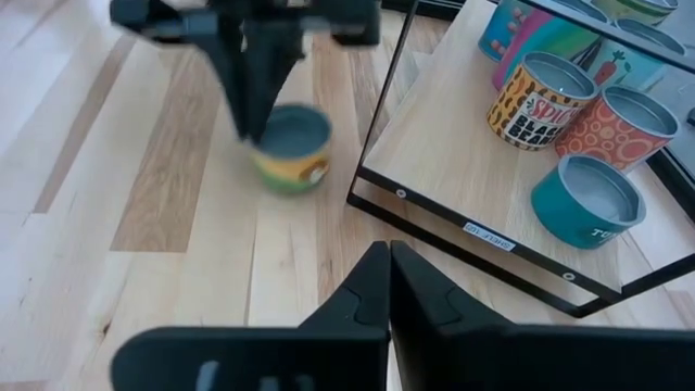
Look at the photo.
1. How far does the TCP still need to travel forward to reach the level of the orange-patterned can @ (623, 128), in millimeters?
178 millimeters
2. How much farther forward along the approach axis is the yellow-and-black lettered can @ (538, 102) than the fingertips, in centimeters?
19.9 centimeters
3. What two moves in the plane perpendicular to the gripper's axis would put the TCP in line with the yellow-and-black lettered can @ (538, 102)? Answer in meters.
0.141 meters to the right, 0.029 meters up
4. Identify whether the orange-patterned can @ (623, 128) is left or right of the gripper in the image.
right
